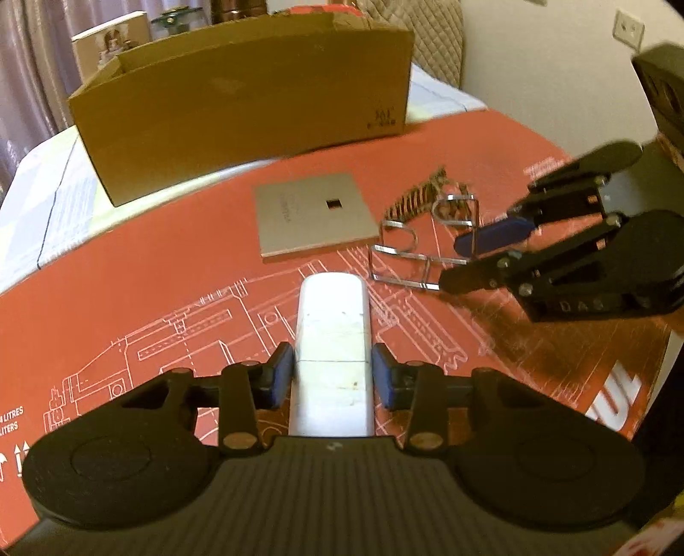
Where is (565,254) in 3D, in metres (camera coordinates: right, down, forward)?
(0.104, -0.008, 0.116)

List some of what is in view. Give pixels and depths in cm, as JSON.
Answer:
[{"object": "red printed mat", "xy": [150, 278], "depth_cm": 21.3}]

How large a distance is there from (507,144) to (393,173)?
19.4 centimetres

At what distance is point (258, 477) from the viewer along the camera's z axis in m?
0.050

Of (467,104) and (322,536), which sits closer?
(322,536)

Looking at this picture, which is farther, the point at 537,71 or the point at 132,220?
the point at 537,71

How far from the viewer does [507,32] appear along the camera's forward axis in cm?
64.9

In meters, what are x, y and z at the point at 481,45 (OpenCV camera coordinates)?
(0.469, -0.722, 0.747)

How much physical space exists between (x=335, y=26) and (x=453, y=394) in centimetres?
49.1

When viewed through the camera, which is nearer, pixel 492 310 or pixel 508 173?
pixel 492 310

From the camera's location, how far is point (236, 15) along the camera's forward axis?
0.418 meters

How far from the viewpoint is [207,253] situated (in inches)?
9.02

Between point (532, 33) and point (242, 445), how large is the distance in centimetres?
107.1

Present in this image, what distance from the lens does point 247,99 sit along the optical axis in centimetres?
24.7

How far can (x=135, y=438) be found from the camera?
0.053m

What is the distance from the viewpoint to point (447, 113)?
39.7 cm

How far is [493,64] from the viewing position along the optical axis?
75.5cm

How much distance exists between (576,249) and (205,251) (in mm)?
238
